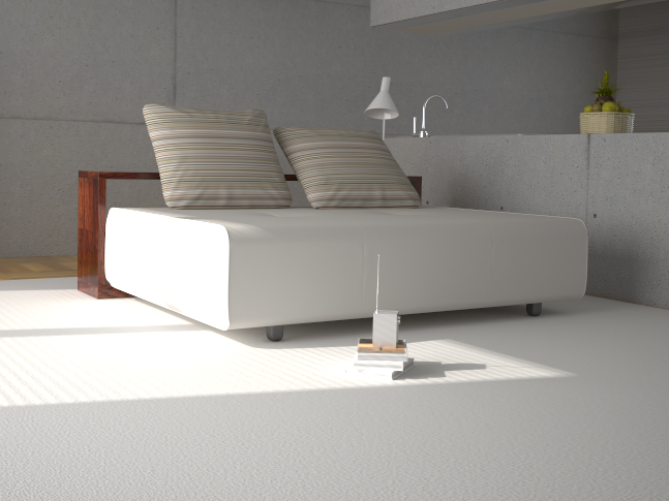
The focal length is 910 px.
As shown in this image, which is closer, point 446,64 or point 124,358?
point 124,358

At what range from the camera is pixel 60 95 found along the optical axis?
23.9 ft

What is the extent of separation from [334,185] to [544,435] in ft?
9.63

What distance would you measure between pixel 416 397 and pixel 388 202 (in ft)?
8.52

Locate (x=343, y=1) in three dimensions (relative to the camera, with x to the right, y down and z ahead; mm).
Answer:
(89, -2370, 8584)

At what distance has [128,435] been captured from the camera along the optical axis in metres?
2.66

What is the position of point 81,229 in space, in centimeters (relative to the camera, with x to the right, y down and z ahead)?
(-149, -12, 541)

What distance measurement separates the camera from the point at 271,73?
27.1 feet

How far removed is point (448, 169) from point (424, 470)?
184 inches

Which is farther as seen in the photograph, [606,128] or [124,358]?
[606,128]

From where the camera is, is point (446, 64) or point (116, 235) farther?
point (446, 64)

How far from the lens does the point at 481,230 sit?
14.8 ft

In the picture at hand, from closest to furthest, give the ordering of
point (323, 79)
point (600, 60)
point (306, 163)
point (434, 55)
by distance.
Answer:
point (306, 163)
point (323, 79)
point (434, 55)
point (600, 60)

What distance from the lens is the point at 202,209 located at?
5106 millimetres

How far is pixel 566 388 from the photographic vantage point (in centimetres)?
330

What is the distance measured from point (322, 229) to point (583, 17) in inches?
287

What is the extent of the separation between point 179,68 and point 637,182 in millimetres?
4113

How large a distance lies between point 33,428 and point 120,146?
515 centimetres

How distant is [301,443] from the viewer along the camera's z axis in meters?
2.61

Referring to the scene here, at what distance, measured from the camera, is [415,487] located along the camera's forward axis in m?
2.28

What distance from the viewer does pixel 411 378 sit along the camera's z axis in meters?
3.42

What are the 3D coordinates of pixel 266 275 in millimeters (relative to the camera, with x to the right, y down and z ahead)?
(-290, 104, 3902)

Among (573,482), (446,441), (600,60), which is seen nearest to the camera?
(573,482)
